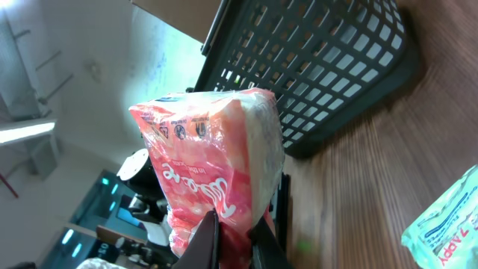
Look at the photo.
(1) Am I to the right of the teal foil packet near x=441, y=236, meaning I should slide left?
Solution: no
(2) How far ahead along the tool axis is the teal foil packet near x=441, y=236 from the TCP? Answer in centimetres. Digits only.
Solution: 6.5
